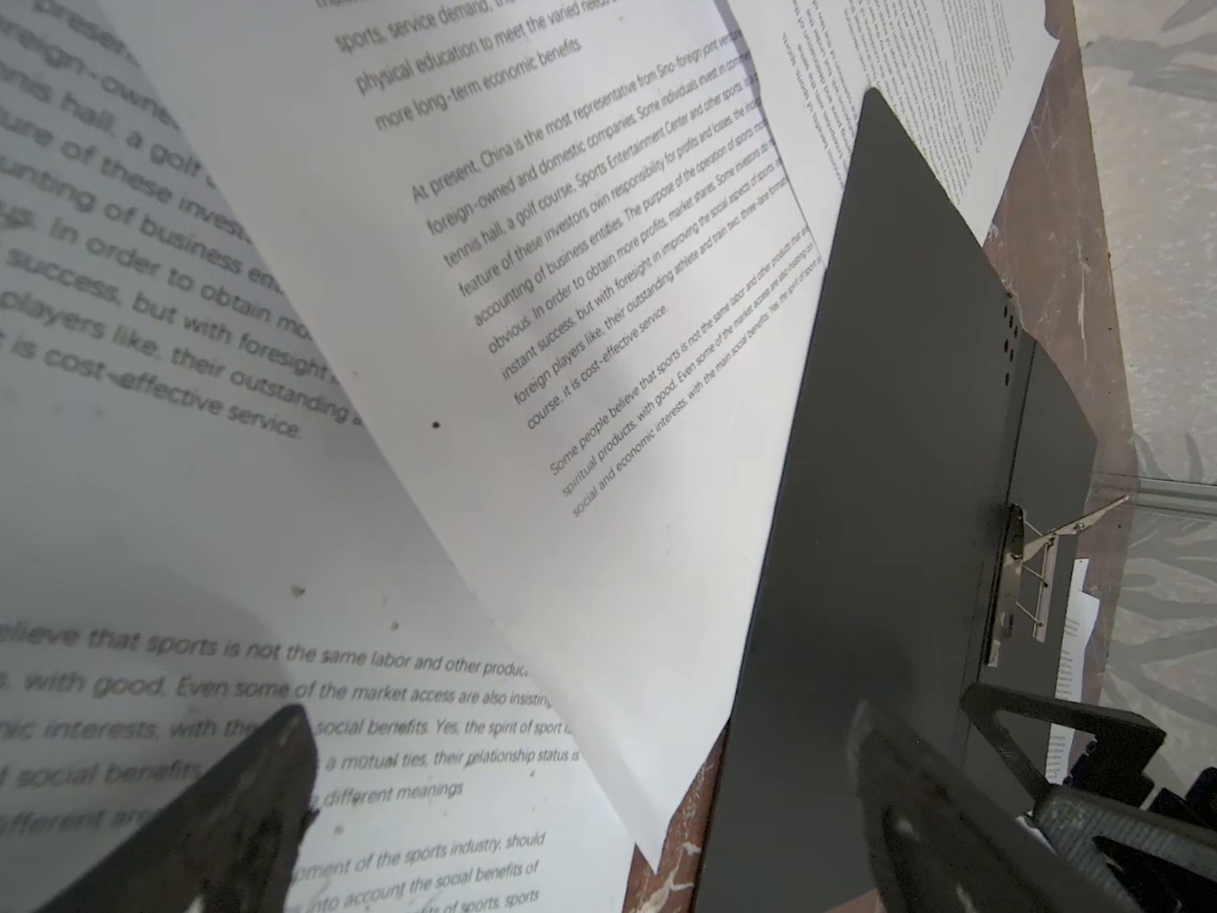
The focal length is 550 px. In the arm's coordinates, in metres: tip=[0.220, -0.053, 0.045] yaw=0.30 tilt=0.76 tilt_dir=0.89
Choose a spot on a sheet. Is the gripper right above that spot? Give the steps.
Sheet: at (477, 130)
Where the gripper would land: (468, 652)
Gap right in the image ≈ 0.003 m
Gap up in the image ≈ 0.108 m
Image right, in the arm's axes = (cos(yaw), sin(yaw)) = (cos(0.30), sin(0.30)) = (0.955, 0.296)
Image up, in the arm's axes = (-sin(yaw), cos(yaw)) = (-0.296, 0.955)
Move = gap right × image right + gap up × image up = 0.003 × (0.955, 0.296) + 0.108 × (-0.296, 0.955) = (-0.029, 0.104) m
Goal = tip + move = (0.220, -0.053) + (-0.029, 0.104) = (0.191, 0.051) m
Length of the move = √((-0.029)² + 0.104²) = 0.108 m
Lined up (within 0.02 m)? 0.108 ≥ 0.02, so no
